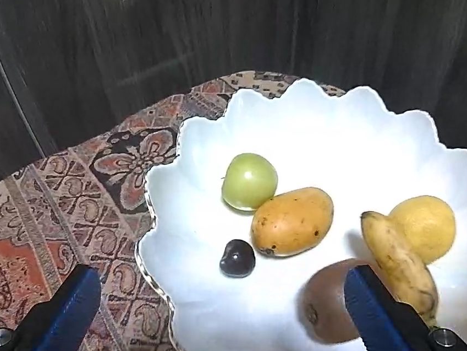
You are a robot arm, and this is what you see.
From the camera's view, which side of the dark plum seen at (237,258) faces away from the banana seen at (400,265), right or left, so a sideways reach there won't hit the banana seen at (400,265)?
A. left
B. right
A. left
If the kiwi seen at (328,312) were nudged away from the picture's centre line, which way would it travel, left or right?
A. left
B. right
B. right
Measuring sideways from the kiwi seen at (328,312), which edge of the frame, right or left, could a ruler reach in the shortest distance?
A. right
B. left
A. right
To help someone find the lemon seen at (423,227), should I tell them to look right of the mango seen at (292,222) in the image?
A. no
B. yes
B. yes
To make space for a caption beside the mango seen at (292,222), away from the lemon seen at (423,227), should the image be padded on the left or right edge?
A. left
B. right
A. left
